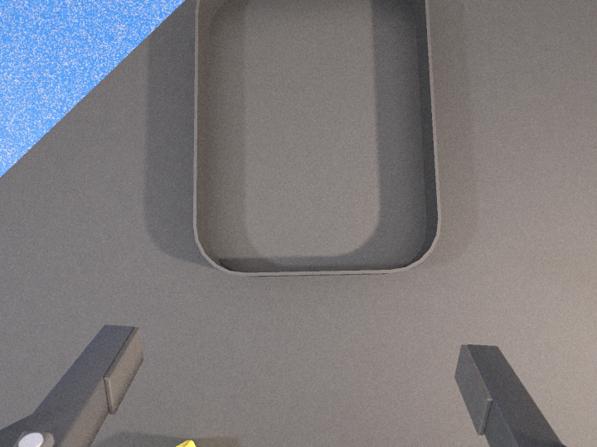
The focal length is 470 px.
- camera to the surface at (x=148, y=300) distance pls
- 36.2 cm
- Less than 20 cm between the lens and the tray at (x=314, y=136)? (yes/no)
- no
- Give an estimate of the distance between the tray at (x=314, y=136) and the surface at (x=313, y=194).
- 4.6 cm
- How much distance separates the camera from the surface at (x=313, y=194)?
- 36.5 cm
